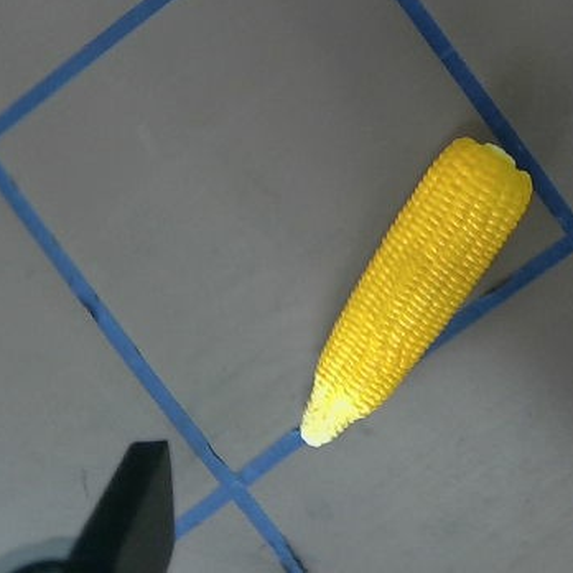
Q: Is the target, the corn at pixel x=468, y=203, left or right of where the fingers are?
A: Right.
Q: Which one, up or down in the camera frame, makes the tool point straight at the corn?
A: Up.
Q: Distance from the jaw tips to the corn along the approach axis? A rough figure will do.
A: 0.21 m.
